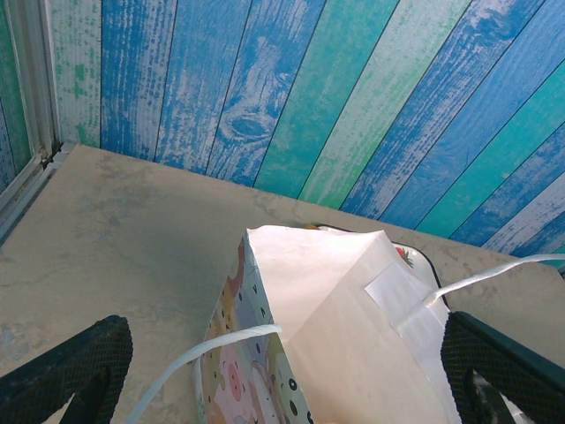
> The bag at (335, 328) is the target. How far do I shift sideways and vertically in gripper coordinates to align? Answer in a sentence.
The alignment correction needed for the bag at (335, 328) in the gripper's frame is 4.9 cm right and 18.0 cm down.
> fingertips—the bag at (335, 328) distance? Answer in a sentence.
The bag at (335, 328) sits 25.8 cm from the gripper's fingertips.
